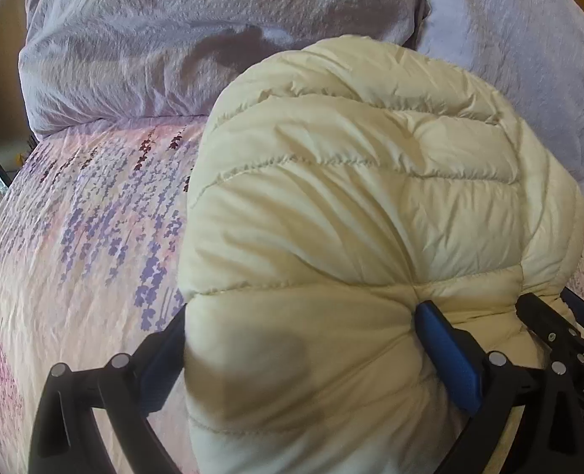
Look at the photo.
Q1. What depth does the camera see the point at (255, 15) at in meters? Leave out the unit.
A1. 0.160

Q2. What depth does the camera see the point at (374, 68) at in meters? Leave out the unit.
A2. 0.111

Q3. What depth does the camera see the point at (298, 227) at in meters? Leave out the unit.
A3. 0.084

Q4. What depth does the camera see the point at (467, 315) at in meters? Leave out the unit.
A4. 0.098

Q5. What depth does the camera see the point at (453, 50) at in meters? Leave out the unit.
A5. 0.166

